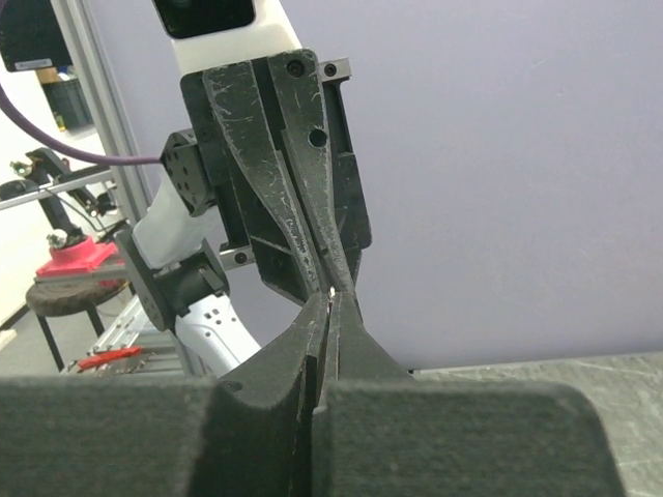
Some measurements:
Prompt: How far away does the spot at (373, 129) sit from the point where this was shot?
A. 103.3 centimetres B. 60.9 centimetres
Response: B. 60.9 centimetres

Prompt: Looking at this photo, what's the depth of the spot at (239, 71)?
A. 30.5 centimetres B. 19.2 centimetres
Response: B. 19.2 centimetres

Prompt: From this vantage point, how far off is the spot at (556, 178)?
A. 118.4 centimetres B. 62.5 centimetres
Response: B. 62.5 centimetres

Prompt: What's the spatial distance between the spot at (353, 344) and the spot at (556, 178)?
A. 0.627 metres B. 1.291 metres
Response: A. 0.627 metres

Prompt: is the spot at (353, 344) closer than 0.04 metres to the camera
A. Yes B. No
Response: B. No

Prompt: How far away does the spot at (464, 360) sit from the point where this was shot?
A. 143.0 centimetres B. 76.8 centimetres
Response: B. 76.8 centimetres

